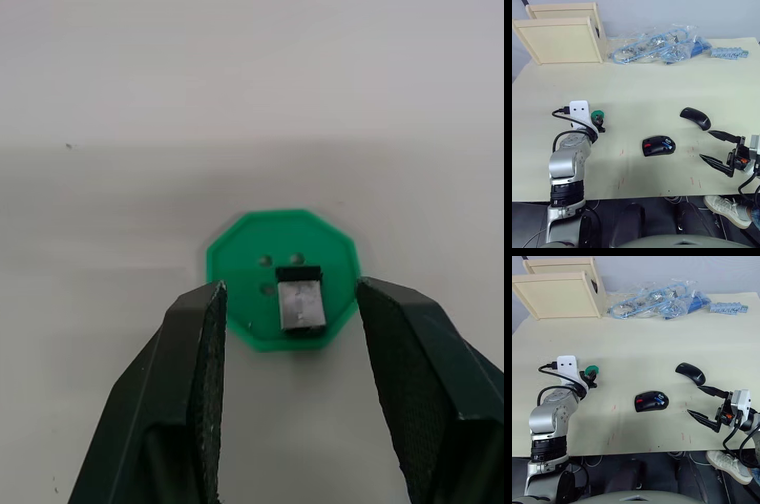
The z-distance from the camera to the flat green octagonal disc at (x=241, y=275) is 5.1 inches.
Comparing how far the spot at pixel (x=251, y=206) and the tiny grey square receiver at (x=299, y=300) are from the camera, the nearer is the tiny grey square receiver at (x=299, y=300).
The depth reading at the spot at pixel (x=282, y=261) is 5.2 inches.
